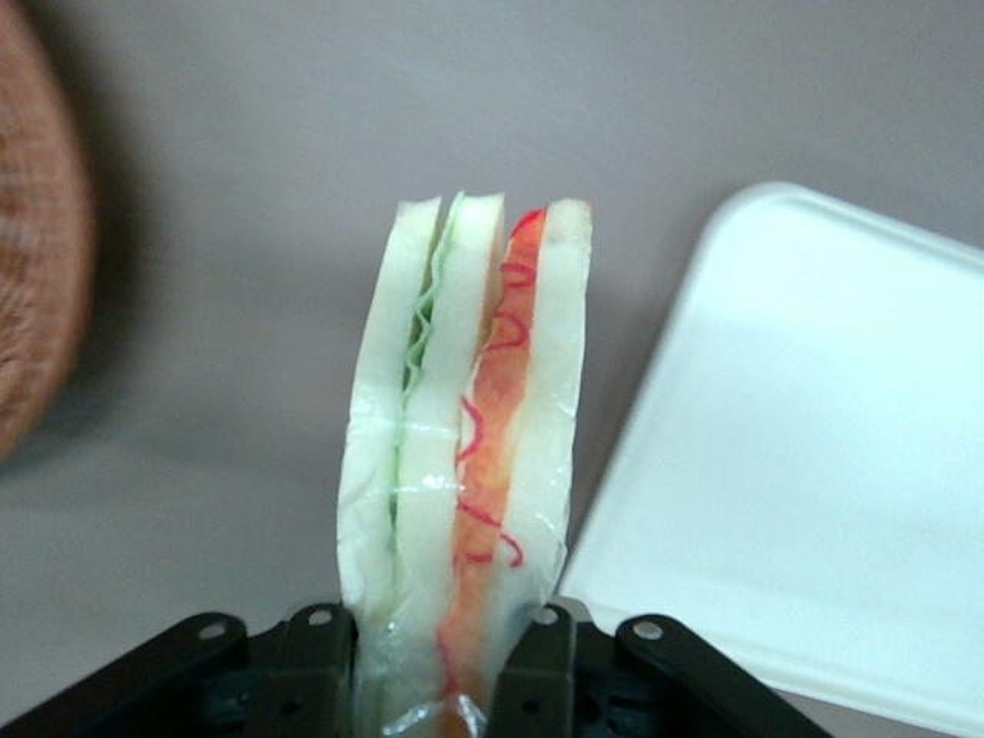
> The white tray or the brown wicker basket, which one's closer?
the brown wicker basket
